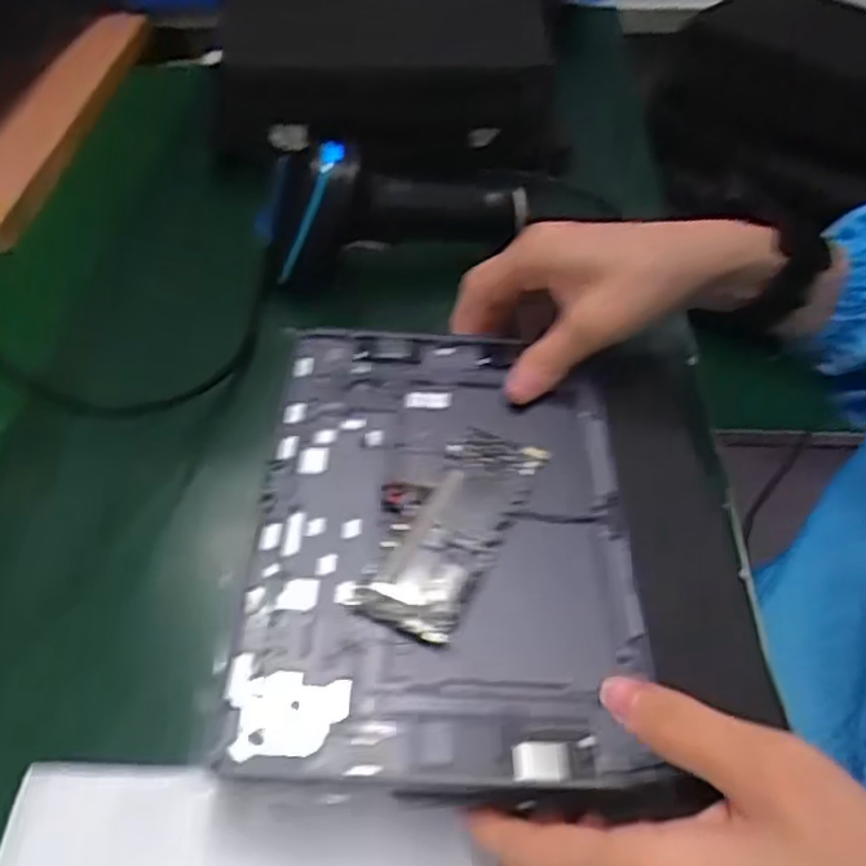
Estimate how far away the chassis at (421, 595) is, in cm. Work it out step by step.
Endpoints: (449, 335), (449, 794)
Real size ≈ 21.2 cm
Size in pixels = 794 − 335 = 459 px
Focal length ≈ 820 px
Distance from the camera = focal length × real size ÷ size in pixels = 820 × 21.2 ÷ 459 = 37.9 cm
